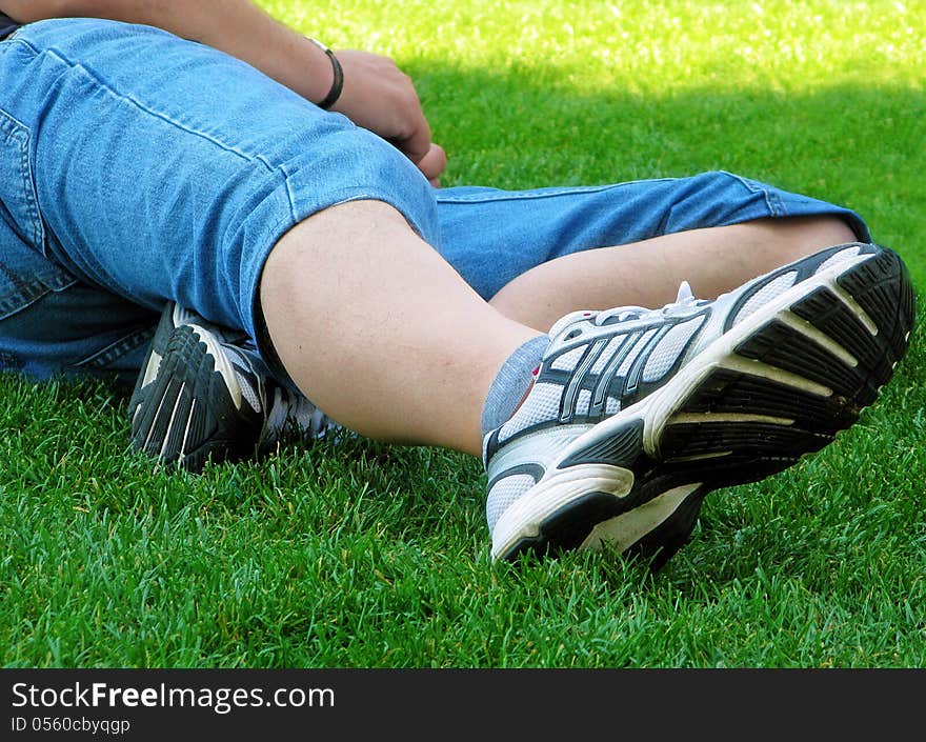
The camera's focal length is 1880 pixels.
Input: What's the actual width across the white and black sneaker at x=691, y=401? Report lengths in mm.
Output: 116mm.
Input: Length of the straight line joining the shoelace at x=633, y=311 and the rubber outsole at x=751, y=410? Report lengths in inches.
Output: 5.3in.
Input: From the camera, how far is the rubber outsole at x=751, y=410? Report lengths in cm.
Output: 108.7cm.
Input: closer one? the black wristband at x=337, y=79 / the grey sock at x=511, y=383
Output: The grey sock.
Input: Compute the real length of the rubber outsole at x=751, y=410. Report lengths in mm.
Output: 287mm.
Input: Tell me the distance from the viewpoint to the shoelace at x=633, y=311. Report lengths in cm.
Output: 119.3cm.
